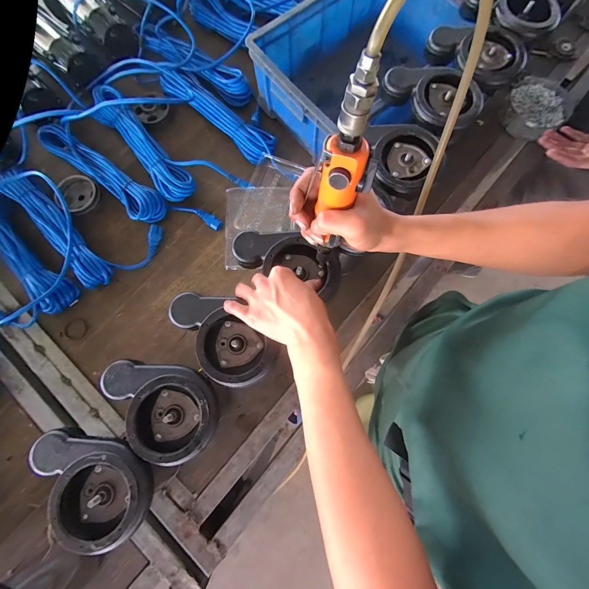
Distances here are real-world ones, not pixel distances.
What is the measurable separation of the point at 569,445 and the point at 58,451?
54.6cm

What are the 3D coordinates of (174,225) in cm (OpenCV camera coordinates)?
(-28.0, -15.9, 67.3)

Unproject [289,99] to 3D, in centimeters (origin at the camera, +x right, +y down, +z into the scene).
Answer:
(-1.1, -38.7, 57.7)

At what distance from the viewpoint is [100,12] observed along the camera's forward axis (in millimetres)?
691

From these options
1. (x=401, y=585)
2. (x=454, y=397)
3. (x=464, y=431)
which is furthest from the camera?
(x=454, y=397)

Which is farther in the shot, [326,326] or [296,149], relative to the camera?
[296,149]

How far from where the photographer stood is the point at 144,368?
0.407 meters

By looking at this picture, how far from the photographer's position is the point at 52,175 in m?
0.705

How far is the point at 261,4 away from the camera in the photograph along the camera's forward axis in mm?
764

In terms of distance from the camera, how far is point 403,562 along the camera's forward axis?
0.660 feet

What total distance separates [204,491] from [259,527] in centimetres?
94.4

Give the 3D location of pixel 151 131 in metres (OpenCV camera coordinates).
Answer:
(-0.347, -0.397, 0.705)

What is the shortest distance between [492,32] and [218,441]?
0.906 metres

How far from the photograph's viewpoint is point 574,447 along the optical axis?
0.200 metres

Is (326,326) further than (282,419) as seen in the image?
No

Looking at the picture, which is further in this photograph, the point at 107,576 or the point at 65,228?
the point at 65,228

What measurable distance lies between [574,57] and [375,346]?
93.3 cm

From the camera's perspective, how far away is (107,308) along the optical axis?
61.8 cm

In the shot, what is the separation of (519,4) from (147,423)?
0.971 metres

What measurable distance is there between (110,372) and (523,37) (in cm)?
90.9

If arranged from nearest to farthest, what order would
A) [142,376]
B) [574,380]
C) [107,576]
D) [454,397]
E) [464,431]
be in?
[574,380], [464,431], [454,397], [142,376], [107,576]

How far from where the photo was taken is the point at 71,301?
612 mm

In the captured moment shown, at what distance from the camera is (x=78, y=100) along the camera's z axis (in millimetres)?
686
